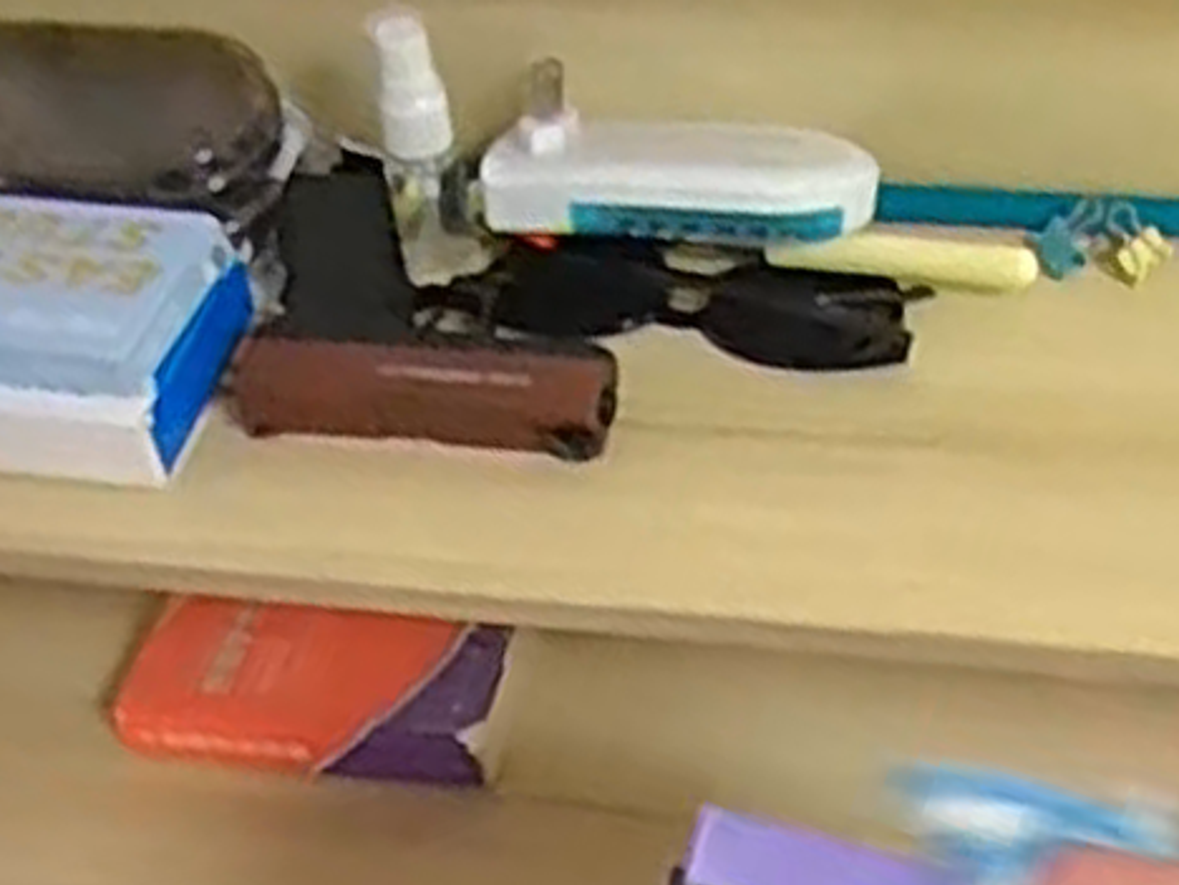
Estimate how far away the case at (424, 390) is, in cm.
53.1
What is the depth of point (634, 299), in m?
0.541
